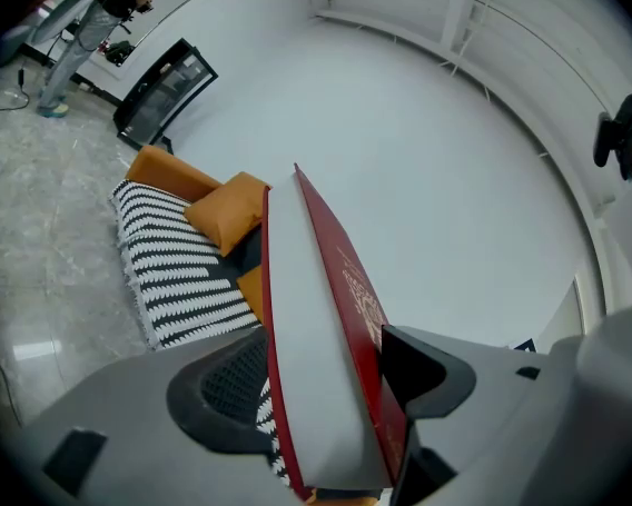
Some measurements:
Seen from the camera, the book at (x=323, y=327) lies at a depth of 8.3 cm.
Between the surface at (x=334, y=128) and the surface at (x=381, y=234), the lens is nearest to the surface at (x=381, y=234).
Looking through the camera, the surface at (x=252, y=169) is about 97.6 cm away.
